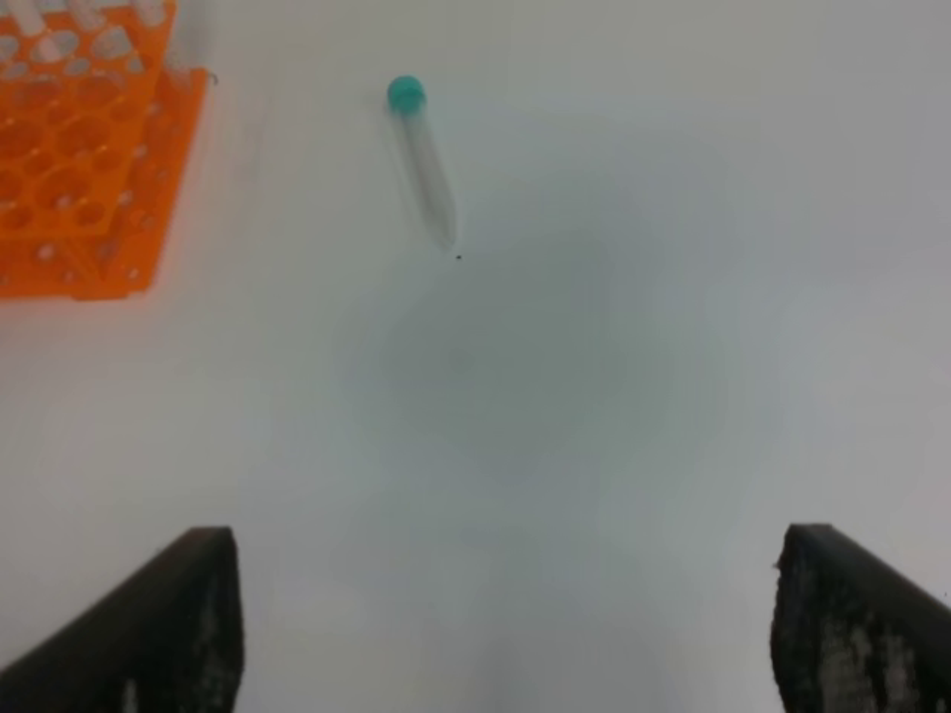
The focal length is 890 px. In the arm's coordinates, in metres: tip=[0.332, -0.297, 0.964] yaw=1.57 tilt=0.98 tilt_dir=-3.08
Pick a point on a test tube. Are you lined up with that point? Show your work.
Test tube: pixel (407, 95)
Going straight down, the gripper lands: below the picture
Gap right in the picture ~ -0.063 m
Gap up in the picture ~ 0.373 m
Picture right, in the arm's axes = (cos(yaw), sin(yaw)) = (cos(1.57), sin(1.57)) = (0.001, 1.000)
Picture up, in the arm's axes = (-sin(yaw), cos(yaw)) = (-1.000, 0.001)
Move = gap right * picture right + gap up * picture up = -0.063 * (0.001, 1.000) + 0.373 * (-1.000, 0.001) = (-0.373, -0.063) m
Goal = tip + move = (0.332, -0.297) + (-0.373, -0.063) = (-0.041, -0.360) m
Distance to move = sqrt((-0.373)**2 + (-0.063)**2) = 0.378 m
Lined up (within 0.02 m)? 0.378 >= 0.02, so no
